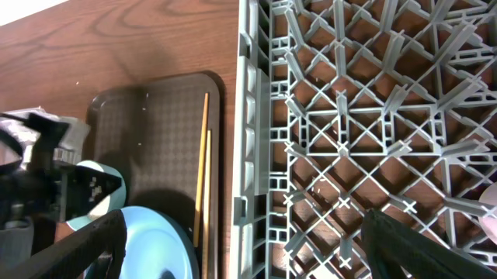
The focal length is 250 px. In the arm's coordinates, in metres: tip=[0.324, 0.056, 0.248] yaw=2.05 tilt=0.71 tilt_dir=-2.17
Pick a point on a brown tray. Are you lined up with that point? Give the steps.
Brown tray: at (144, 117)
Going straight down, the gripper lands at: (320, 198)
Offset right in the picture ≈ -0.302 m
Offset up in the picture ≈ 0.137 m
Picture right, in the arm's axes = (cos(yaw), sin(yaw)) = (cos(2.05), sin(2.05)) = (-0.461, 0.887)
Picture up, in the arm's axes = (-sin(yaw), cos(yaw)) = (-0.887, -0.461)
Move = offset right × picture right + offset up × picture up = -0.302 × (-0.461, 0.887) + 0.137 × (-0.887, -0.461) = (0.018, -0.331) m
New position = tip + move = (0.324, 0.056) + (0.018, -0.331) = (0.342, -0.275) m
Distance to move = √(0.018² + (-0.331)²) = 0.331 m
Lined up (within 0.02 m)? 0.331 ≥ 0.02, so no
